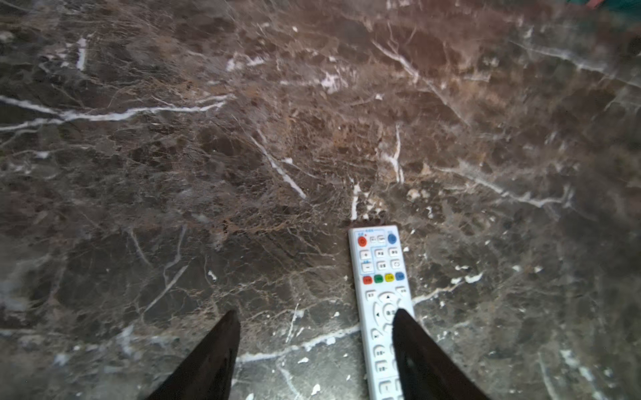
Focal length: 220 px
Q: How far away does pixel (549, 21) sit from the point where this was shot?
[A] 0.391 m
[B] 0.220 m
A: [A]
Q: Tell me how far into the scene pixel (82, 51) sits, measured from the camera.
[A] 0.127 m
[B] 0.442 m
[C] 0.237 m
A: [C]
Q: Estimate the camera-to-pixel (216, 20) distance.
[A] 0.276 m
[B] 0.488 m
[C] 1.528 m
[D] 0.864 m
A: [A]
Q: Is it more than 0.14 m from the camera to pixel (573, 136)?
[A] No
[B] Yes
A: [B]
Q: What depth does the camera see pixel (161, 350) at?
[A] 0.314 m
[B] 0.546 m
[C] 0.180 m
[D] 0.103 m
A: [C]
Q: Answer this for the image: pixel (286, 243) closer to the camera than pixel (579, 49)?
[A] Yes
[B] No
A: [A]
